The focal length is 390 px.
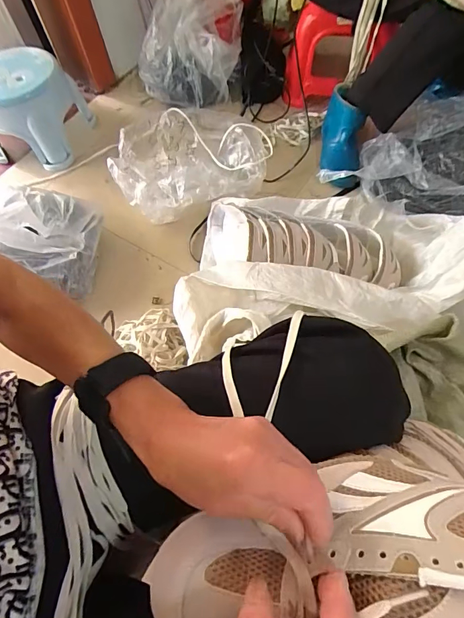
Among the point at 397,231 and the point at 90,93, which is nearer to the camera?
the point at 397,231

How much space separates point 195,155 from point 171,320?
48.7cm

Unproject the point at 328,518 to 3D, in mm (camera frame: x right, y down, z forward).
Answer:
(51, 112, 212)

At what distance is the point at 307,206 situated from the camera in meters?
0.893

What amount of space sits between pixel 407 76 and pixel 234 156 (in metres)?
0.428

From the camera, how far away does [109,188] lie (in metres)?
1.038

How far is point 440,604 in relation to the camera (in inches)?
7.67

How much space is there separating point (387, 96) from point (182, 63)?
568 millimetres

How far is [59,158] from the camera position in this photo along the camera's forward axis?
3.521 ft

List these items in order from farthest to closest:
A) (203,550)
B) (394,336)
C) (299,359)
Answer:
(394,336)
(299,359)
(203,550)

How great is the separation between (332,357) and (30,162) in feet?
3.665

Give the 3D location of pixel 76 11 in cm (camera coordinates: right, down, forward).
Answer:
(-43.5, -83.3, 104.8)

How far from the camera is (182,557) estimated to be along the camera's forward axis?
0.817ft

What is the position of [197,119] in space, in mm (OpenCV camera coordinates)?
(-98, -531, 1064)

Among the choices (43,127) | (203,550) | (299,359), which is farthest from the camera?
(43,127)

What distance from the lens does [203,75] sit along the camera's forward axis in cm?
107.6

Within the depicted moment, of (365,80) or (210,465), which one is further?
(365,80)

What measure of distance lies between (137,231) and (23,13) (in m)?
0.732

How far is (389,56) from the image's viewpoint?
0.789 m

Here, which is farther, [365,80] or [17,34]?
[17,34]

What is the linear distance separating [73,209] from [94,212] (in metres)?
0.046

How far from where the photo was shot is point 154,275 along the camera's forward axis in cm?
92.3

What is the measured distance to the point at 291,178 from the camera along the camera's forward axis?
1011mm
